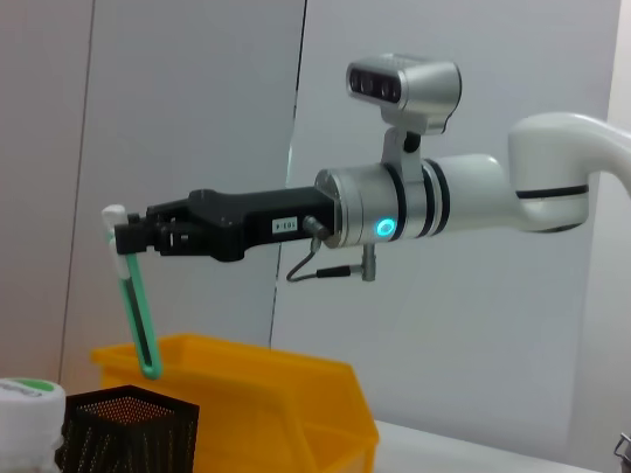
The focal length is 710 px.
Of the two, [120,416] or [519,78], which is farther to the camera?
[519,78]

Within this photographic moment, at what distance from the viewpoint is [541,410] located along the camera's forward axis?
885 mm

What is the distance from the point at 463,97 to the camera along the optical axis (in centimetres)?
92.5

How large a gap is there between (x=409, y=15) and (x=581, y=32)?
21.3cm

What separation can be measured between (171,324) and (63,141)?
25.2 cm

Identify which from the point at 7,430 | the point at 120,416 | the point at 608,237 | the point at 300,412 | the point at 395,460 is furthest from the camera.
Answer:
the point at 608,237

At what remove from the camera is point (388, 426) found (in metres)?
0.897

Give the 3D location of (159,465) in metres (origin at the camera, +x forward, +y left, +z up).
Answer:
(0.470, 0.104, -0.152)

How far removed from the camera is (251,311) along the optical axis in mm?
947

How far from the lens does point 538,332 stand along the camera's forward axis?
889 mm

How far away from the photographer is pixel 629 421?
2.462 m

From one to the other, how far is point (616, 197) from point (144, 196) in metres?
2.165

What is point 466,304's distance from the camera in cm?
91.6

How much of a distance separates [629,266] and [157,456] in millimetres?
2340

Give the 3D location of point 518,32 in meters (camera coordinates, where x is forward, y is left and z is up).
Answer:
(0.905, -0.251, 0.254)

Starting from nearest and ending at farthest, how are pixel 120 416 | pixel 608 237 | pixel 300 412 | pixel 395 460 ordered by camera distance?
pixel 120 416 < pixel 300 412 < pixel 395 460 < pixel 608 237

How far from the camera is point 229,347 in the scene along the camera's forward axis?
0.689 meters

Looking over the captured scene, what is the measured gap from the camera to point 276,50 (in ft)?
3.081

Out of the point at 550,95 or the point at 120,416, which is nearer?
the point at 120,416

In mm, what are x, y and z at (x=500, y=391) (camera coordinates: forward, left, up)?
(901, -232, -196)

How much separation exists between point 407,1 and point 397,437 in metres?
0.559

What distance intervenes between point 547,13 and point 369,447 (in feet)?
1.914

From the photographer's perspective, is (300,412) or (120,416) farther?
(300,412)
